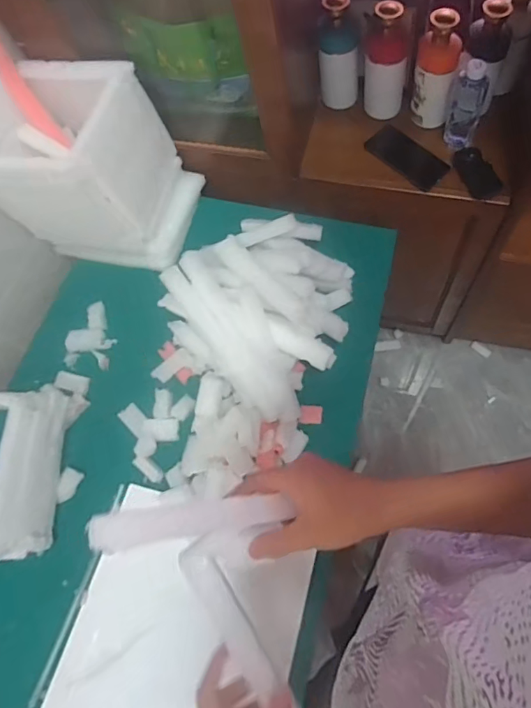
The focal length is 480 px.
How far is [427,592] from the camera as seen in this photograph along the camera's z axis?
0.369m

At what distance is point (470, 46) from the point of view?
725 millimetres

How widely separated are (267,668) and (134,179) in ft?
2.163

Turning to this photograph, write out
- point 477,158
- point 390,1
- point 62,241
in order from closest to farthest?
point 390,1
point 477,158
point 62,241

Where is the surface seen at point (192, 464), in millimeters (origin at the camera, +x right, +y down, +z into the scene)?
(-100, 150, 804)

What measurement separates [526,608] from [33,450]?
0.683m

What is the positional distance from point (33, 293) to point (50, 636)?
21.66 inches

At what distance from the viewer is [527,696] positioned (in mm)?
232

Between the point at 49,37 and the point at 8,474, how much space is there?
0.639m

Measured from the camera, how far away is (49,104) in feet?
2.606

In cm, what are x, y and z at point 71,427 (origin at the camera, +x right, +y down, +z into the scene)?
(-29.8, 9.7, 86.0)

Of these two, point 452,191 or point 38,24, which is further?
point 452,191

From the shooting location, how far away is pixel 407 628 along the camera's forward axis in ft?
1.339

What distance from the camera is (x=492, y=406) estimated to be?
58.92 inches

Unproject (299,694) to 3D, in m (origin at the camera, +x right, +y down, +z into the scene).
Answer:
(0.055, 0.417, 0.727)

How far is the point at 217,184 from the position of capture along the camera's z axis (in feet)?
3.188

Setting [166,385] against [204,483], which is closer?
[204,483]

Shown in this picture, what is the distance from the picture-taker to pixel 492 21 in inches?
26.56

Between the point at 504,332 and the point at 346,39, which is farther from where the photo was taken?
the point at 504,332

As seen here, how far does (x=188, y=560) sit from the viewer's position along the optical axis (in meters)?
0.472

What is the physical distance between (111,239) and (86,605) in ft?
1.794

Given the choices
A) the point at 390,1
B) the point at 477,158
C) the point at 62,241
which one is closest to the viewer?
the point at 390,1

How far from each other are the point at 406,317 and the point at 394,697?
1309 millimetres
